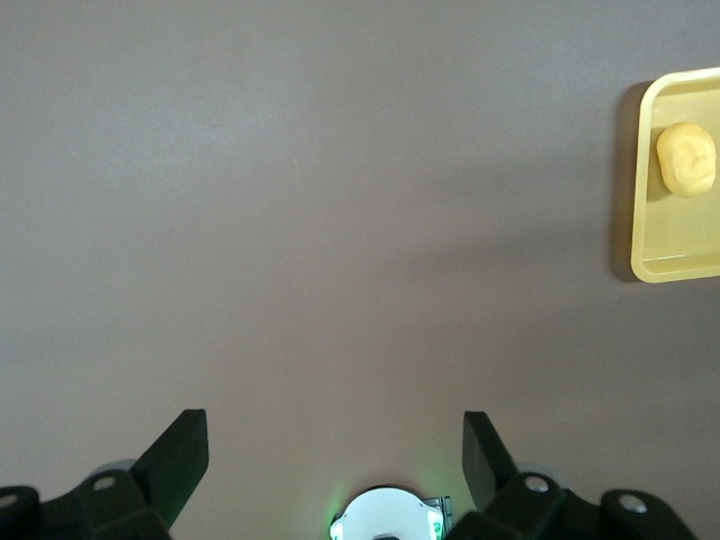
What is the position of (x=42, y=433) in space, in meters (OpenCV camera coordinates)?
(-0.497, 0.246, 0.669)

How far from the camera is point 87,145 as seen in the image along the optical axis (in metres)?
0.552

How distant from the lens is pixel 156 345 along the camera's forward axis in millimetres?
627

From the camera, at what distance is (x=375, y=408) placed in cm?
65.3

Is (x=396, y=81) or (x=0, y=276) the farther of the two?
(x=0, y=276)

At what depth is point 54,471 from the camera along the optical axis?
0.689 metres

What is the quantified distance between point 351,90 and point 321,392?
1.371 feet

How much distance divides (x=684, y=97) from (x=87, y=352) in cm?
87.0

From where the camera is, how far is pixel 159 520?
0.293ft

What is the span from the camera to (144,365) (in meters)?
0.635

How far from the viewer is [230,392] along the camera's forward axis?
2.120 ft

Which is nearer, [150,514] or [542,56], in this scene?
[150,514]

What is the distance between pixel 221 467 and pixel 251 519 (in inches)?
4.33

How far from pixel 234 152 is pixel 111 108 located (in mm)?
159

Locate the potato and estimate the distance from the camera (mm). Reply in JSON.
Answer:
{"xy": [686, 159], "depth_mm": 529}

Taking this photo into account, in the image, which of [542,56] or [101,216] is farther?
[101,216]

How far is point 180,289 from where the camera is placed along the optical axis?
0.603 m

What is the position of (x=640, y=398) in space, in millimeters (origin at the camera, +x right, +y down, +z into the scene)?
(413, 185, 644)
